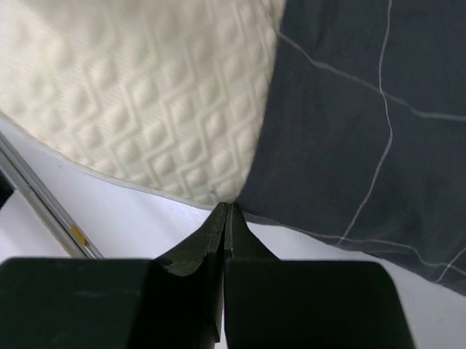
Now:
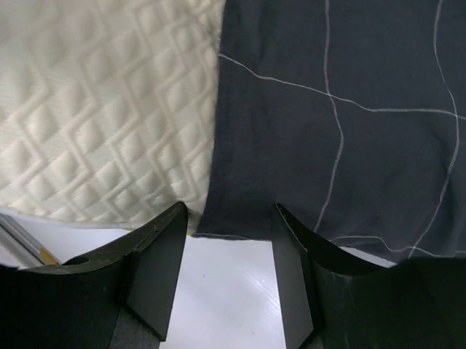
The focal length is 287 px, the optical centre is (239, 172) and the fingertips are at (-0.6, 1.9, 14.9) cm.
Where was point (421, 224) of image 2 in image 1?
[461, 240]
